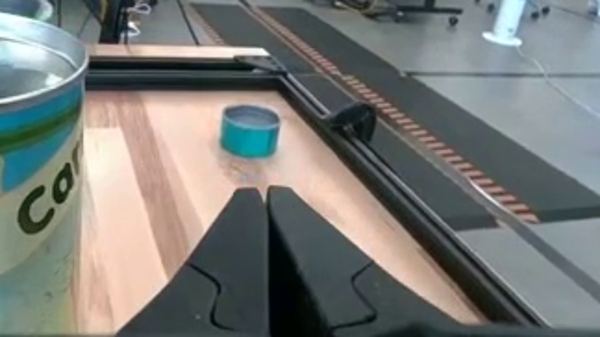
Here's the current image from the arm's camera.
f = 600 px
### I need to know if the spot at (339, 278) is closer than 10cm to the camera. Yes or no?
yes

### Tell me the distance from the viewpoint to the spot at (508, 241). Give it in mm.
2281mm

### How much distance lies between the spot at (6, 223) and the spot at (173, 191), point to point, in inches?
17.3in

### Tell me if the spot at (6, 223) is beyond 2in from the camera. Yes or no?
yes

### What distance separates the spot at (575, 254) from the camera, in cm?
231.1cm

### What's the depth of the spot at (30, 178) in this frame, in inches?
4.7in

